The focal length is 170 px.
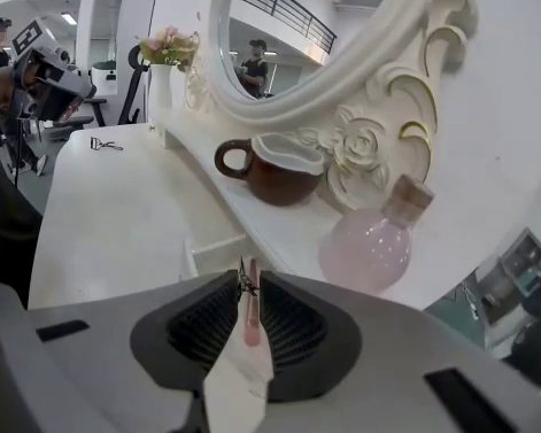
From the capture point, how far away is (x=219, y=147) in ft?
0.60

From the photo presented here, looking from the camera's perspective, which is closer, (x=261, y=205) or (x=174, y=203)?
(x=261, y=205)

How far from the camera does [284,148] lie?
0.23 metres

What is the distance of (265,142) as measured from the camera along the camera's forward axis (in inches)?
8.16

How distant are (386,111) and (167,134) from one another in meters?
0.50

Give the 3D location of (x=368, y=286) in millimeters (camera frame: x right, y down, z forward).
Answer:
(85, 62, 142)

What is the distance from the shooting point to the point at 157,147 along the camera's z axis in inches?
16.33

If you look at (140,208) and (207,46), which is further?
(207,46)

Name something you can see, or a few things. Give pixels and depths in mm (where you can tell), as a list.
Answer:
- drawer [211, 249]: 174 mm
- thin pink makeup stick [250, 318]

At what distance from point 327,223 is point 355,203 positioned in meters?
0.05

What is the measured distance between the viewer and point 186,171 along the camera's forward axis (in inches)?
14.57

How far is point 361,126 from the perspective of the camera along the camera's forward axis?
0.593 ft

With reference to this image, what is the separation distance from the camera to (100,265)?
166mm

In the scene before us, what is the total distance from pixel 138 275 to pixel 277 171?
0.709 feet

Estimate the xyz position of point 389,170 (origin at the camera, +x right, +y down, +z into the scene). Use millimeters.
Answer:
(136, -47, 174)

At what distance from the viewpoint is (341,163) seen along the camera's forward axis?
20.6 centimetres

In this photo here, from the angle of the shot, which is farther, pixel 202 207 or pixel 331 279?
pixel 202 207

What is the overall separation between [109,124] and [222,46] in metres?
1.46
